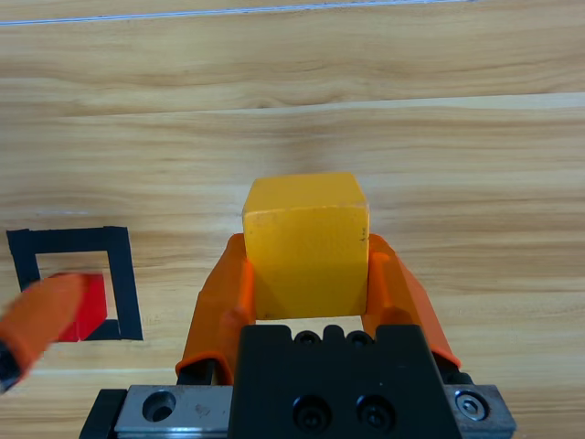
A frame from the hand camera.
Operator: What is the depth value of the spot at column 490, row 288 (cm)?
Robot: Estimated at 29.5 centimeters.
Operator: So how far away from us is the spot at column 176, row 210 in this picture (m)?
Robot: 0.286 meters from the camera.
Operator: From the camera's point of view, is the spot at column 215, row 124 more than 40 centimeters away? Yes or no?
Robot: No.
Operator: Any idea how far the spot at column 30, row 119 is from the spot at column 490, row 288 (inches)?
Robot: It's about 15.3 inches.
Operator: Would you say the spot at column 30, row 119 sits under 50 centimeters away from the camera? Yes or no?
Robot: Yes.
